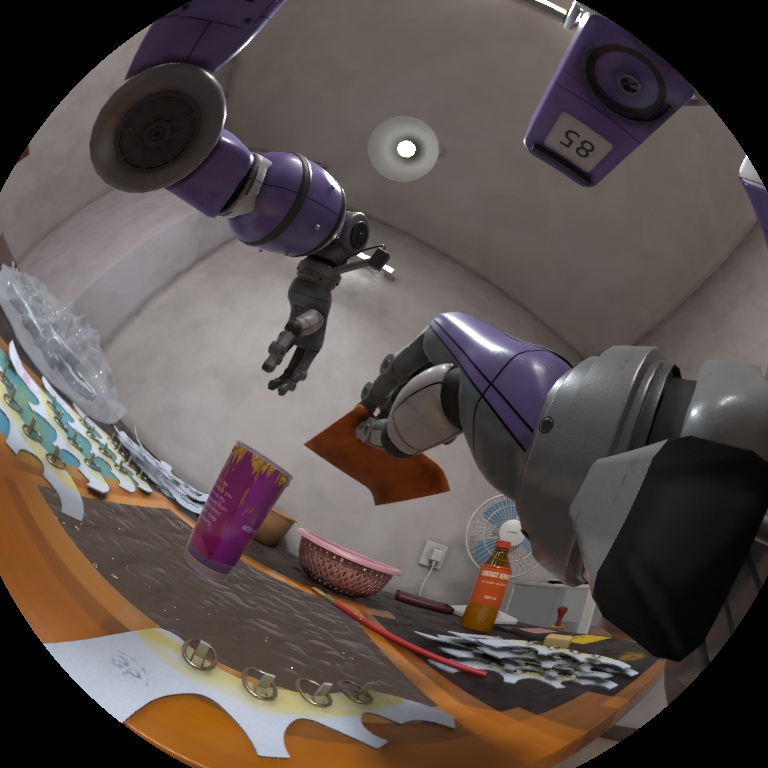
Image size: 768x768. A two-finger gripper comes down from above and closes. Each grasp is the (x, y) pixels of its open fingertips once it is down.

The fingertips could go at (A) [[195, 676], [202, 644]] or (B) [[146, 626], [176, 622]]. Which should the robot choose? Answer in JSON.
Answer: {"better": "A", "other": "misses"}

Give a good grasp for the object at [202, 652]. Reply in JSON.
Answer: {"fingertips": [[172, 643], [224, 672]]}

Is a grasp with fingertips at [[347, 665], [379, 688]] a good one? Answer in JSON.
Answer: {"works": false, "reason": "misses"}

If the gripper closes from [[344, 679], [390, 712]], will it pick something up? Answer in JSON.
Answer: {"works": true}

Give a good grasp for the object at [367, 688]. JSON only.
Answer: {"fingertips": [[340, 699], [378, 691]]}

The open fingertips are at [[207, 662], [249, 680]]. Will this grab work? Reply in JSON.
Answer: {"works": false, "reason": "finger_hits_object"}

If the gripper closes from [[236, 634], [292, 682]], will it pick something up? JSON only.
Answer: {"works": false, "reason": "misses"}

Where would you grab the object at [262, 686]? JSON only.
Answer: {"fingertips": [[225, 673], [295, 695]]}

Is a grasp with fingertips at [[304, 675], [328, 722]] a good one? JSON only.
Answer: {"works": true}

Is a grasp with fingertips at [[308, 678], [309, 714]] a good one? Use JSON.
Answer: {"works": true}

